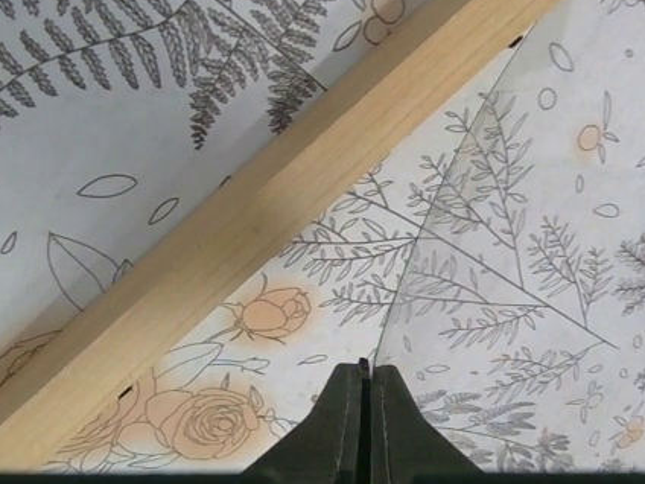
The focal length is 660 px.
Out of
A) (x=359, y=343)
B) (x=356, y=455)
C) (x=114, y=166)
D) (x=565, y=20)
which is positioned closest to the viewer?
(x=356, y=455)

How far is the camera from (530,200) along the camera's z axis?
0.195m

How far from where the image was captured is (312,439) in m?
0.094

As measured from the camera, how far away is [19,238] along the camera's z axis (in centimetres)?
15.0

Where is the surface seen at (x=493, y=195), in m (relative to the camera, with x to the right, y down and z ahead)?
(0.050, -0.013, 0.189)

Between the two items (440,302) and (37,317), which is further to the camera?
(440,302)

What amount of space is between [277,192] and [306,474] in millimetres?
84

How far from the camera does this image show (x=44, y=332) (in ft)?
0.528

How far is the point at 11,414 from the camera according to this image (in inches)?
6.14

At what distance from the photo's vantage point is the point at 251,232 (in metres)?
0.155

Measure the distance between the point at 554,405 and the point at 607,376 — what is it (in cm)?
2.6

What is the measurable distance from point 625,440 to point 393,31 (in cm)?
21.6

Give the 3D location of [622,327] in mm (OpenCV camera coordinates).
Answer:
(114, 32, 237)

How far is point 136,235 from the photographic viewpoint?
0.521 feet

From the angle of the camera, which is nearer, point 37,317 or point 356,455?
point 356,455

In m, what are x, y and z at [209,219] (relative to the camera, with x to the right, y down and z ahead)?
(-0.026, -0.005, 0.157)

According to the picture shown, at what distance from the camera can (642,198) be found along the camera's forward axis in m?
0.211

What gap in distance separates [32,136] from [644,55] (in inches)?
6.40

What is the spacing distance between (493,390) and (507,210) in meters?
0.071

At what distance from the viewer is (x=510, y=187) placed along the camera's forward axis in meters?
0.190

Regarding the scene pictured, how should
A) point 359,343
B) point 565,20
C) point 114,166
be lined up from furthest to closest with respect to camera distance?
point 359,343
point 565,20
point 114,166

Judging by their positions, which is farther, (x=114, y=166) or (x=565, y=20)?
(x=565, y=20)
